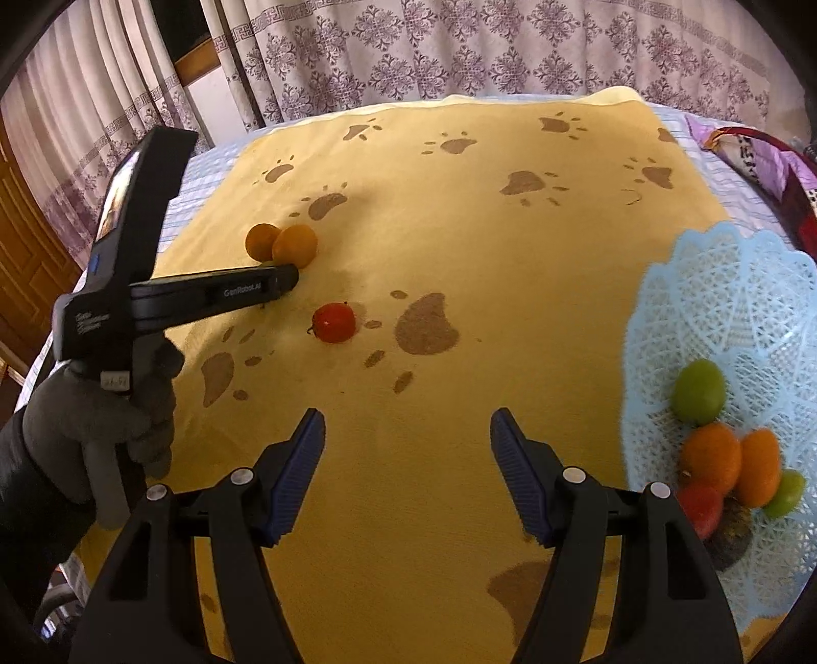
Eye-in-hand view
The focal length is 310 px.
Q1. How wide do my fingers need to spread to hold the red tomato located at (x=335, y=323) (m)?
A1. 0.028

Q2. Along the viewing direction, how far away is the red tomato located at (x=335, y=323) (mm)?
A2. 188

